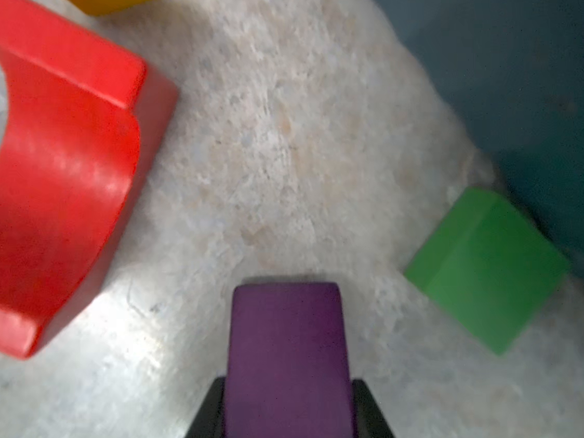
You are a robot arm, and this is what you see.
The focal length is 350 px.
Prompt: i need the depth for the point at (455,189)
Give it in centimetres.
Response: It's about 9.0 cm away.

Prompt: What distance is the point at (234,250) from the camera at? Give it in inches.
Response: About 3.4 in.

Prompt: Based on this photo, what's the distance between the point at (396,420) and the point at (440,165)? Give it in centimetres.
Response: roughly 6.6 cm

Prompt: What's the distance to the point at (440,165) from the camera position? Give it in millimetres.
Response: I'd estimate 89 mm.

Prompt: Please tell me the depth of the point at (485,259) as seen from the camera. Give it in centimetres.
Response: Estimated at 9.0 cm.

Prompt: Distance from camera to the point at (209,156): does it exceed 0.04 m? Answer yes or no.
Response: Yes

